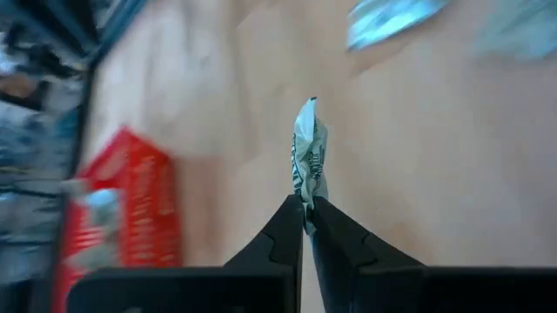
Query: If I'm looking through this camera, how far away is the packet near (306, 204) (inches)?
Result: ~3.8 in
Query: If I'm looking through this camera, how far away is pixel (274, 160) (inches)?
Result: ~8.0 in
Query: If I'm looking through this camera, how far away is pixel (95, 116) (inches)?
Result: ~20.5 in
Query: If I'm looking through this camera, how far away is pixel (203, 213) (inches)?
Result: ~9.4 in
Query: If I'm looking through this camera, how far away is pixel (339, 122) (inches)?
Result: ~6.9 in
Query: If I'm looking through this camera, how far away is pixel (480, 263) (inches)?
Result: ~4.5 in
